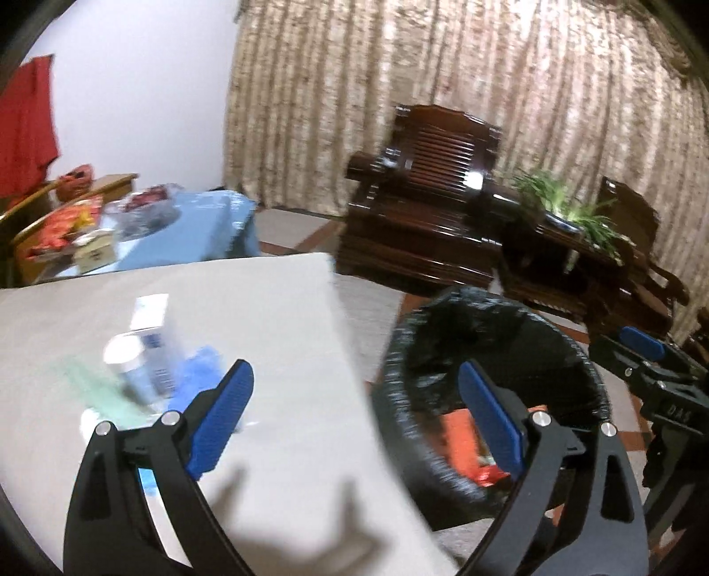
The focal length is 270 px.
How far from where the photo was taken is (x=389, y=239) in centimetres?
127.2

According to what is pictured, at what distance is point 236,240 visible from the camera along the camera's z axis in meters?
0.906

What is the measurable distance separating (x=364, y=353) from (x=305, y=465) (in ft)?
2.616

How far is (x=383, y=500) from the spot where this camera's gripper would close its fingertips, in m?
0.164

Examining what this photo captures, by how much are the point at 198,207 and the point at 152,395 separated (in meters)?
0.714

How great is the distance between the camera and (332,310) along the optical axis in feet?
1.348

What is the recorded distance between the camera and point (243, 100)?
5.964ft

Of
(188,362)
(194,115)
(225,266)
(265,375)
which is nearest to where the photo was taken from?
(188,362)

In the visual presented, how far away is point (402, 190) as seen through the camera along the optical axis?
164.7 cm

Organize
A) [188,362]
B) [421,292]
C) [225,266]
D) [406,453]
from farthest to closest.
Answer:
[421,292] > [225,266] > [188,362] > [406,453]

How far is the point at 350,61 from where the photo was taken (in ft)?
4.920

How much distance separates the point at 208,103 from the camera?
1639mm

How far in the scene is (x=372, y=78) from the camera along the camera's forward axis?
59.75 inches

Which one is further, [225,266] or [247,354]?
[225,266]

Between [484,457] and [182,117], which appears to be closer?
[484,457]

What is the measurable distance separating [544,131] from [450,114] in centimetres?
68.7

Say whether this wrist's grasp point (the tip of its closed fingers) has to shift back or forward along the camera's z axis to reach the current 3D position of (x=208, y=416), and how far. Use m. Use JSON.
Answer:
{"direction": "back", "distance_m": 0.062}

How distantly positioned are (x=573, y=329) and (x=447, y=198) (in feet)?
3.719

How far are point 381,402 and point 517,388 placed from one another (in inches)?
10.61

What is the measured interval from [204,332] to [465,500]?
0.366 m

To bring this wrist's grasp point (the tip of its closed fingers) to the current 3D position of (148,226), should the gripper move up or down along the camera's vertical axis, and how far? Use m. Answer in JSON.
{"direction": "up", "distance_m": 0.212}

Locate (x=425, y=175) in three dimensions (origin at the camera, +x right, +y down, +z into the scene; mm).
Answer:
(430, -736, 1588)

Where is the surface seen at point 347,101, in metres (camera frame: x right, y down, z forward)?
(-0.073, -1.422, 1.685)

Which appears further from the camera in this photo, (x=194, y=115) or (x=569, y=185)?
(x=194, y=115)

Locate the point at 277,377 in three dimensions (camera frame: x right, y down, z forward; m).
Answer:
(-0.092, 0.099, 0.293)

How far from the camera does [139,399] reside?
0.197 m

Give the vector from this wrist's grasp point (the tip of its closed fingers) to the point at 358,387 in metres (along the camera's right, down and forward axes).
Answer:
(0.002, 0.074, 0.167)
